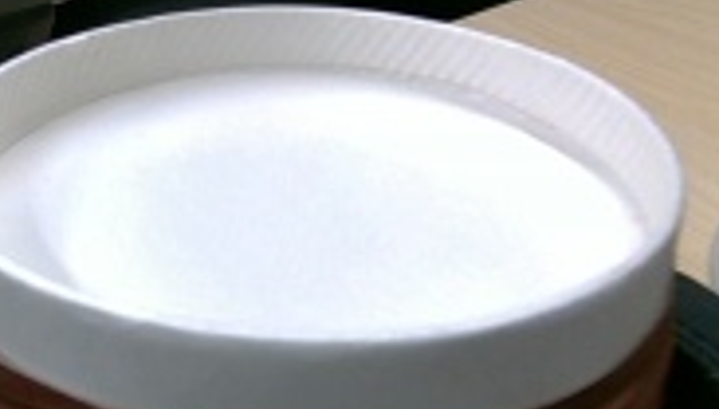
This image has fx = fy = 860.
<question>How far does the cup @ column 284, row 367 lie from the point of view of this shot?</question>
<answer>5.6 cm</answer>
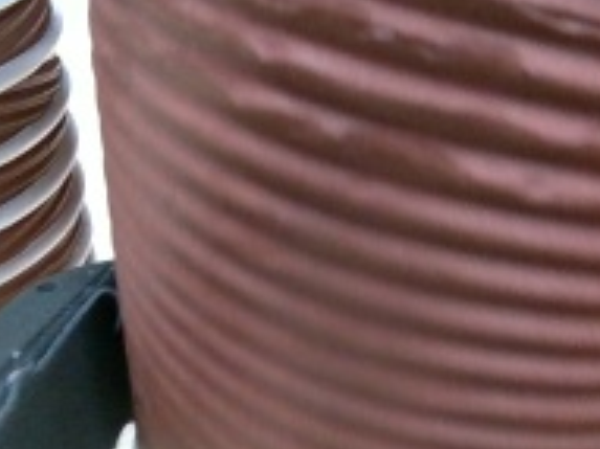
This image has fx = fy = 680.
<question>How far does the surface at column 29, row 98 lie from the point of view of this shot?</question>
<answer>14.5 cm</answer>
